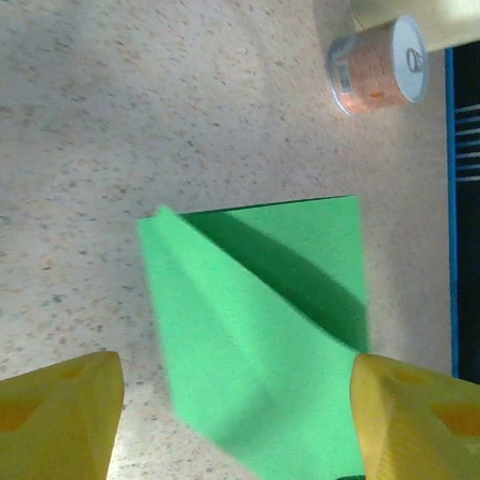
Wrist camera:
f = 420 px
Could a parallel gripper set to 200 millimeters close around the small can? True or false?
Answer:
True
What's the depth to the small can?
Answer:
351 millimeters
